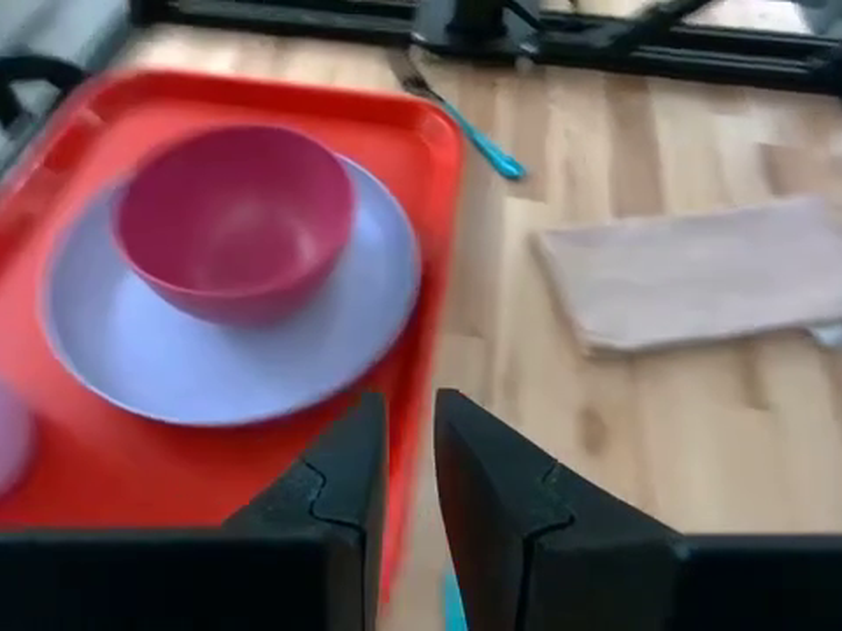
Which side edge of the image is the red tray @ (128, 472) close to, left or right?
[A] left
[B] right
A
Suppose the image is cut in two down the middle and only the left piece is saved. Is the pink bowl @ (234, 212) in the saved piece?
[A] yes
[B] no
A
